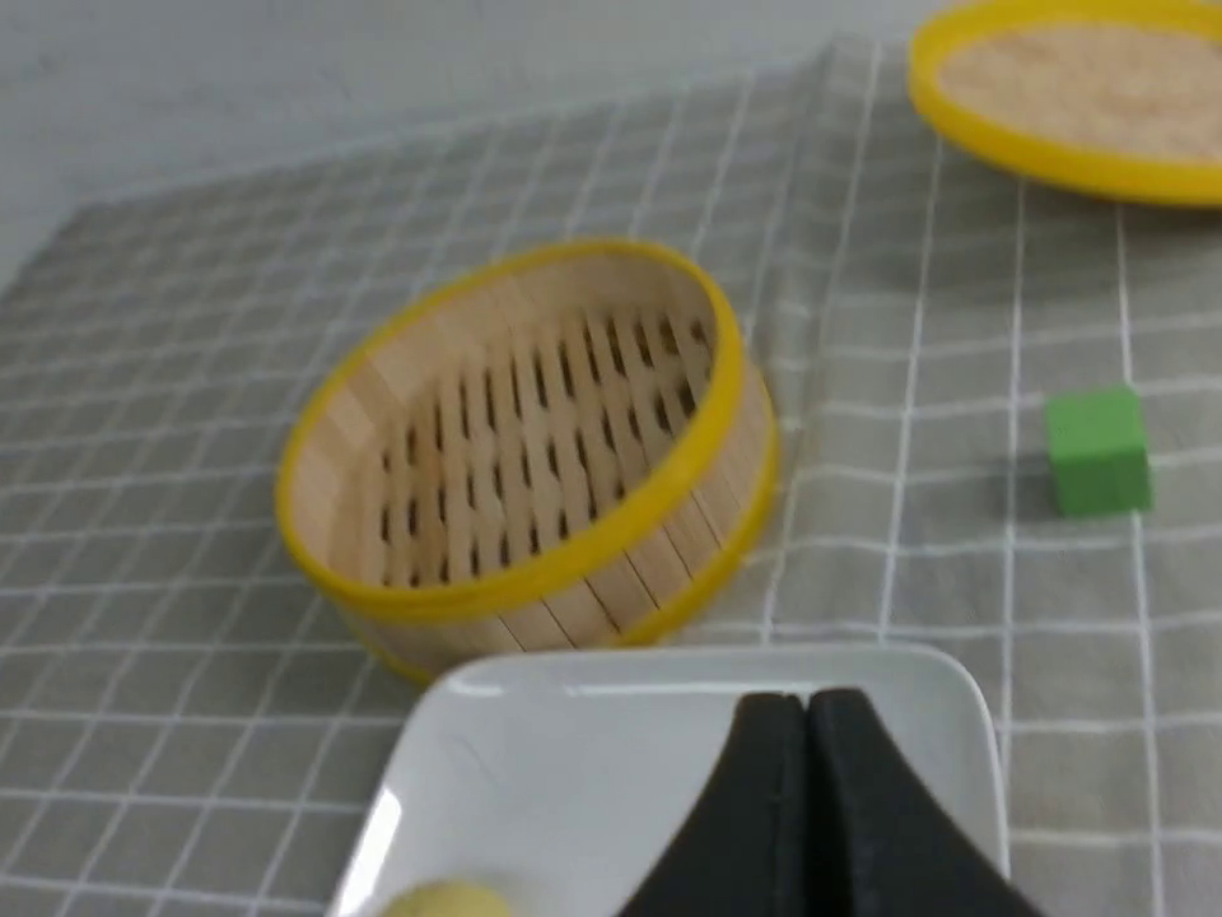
width of the cube near 1095,418 (centimetres)?
The span of the cube near 1095,418 from edge to edge is 3.6 cm.
I'm wondering how far the cube near 1095,418 is from the plate near 1101,173. (in centimetres)
A straight line from the plate near 1101,173 to the cube near 1095,418 would be 11.9 cm long.
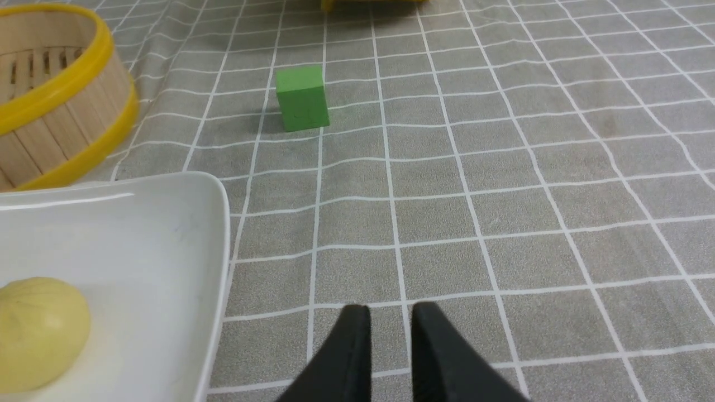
I'm wondering how far the plate near 125,238 is from the cube near 299,81. (in centimetres)
A straight line from the cube near 299,81 to the plate near 125,238 would be 16.6 cm long.
